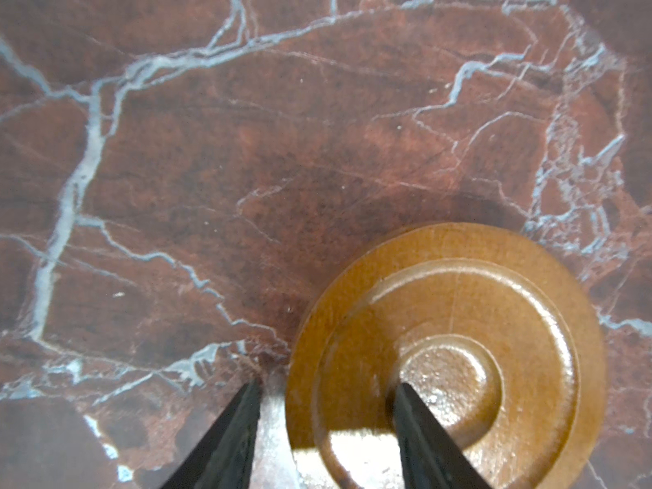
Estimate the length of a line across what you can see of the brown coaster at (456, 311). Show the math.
True size ~ 10.3 cm
Edge pixels: (292, 356), (604, 356)
Size in the image = 604 - 292 = 312 px
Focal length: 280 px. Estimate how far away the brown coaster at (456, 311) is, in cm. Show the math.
Depth = focal length * true size / size in the image = 280 * 10.3 / 312 = 9.2 cm
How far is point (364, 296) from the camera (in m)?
0.086
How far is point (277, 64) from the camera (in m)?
0.088
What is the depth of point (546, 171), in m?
0.096
